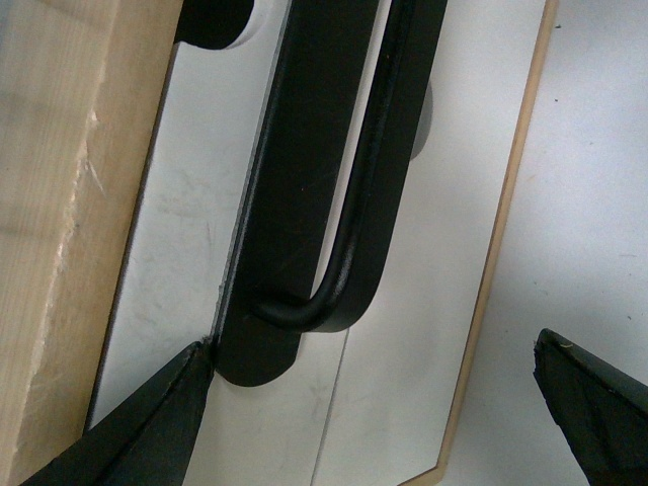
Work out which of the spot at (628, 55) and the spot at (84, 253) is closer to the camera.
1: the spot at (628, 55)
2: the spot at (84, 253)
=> 2
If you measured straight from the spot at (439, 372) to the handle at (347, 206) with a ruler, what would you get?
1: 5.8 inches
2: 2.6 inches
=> 1
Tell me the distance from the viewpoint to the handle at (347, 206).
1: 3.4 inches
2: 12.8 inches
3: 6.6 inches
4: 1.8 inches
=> 1
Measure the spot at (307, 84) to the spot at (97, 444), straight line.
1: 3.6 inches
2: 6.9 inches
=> 1
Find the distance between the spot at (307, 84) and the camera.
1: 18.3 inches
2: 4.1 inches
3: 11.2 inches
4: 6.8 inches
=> 2
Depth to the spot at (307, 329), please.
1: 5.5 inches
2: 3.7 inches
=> 2
